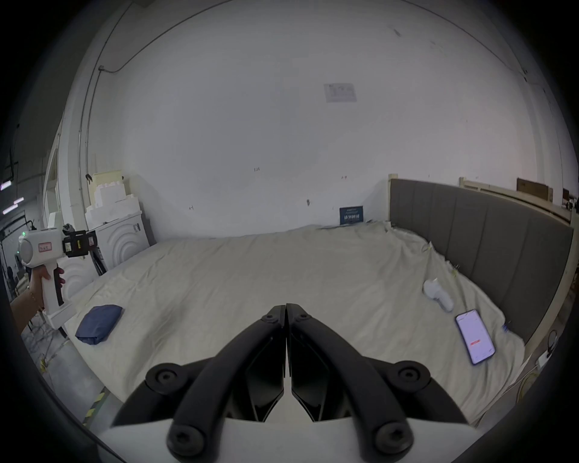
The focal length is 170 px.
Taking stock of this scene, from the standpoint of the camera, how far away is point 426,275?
456 millimetres

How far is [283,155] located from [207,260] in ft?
2.744

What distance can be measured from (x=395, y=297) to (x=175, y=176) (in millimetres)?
1683

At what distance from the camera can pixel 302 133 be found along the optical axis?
1.052m

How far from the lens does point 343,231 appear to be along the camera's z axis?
102.8cm

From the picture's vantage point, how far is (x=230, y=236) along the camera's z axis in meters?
1.343

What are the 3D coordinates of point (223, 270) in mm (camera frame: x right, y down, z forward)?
(-302, 177, 732)

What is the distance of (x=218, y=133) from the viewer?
1.094 meters

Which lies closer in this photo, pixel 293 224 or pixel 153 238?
pixel 293 224

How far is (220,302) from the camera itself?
1.703 feet

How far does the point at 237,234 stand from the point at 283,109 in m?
1.007

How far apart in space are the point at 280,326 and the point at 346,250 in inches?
28.78

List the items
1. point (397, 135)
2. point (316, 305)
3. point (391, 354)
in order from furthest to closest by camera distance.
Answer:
point (397, 135)
point (316, 305)
point (391, 354)

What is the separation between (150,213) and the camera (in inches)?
54.30

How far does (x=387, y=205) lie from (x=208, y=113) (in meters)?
1.550

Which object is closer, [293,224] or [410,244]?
[410,244]

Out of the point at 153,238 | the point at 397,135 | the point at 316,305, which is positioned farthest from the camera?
the point at 153,238

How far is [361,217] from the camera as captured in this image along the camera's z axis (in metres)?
1.189

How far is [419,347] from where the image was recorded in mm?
258

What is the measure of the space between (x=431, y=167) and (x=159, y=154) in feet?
7.710

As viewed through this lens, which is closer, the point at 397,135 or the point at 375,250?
the point at 375,250

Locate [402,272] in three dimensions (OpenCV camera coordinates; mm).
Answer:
(396, 144, 509)

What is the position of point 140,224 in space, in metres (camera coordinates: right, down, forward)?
(-1.440, -0.069, 1.240)
